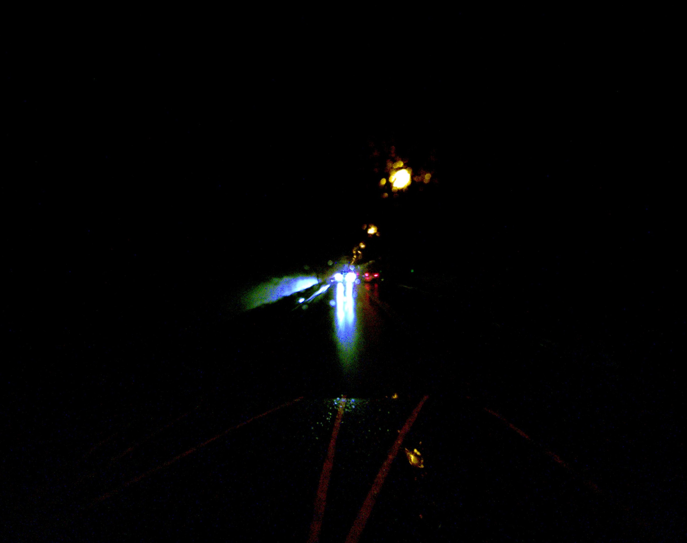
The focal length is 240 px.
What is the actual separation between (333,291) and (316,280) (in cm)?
701

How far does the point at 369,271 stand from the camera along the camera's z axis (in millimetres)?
32179

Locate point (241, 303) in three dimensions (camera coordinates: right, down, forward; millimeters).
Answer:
(-3429, 979, 8005)

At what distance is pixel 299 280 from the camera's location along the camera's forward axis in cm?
1777

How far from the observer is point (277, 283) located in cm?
1237

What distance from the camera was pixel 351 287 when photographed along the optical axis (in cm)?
2368

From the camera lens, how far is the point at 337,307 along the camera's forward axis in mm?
11114

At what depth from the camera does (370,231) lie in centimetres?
1958

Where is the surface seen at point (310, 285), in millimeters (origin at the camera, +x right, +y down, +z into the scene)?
(-3159, 1030, 22114)

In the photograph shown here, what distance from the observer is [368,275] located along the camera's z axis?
3200 cm

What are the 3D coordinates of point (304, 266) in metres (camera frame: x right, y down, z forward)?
(-3.40, -0.68, 20.56)

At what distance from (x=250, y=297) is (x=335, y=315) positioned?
3.19 meters

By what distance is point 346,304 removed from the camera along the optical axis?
39.8 ft

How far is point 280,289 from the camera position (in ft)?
42.3
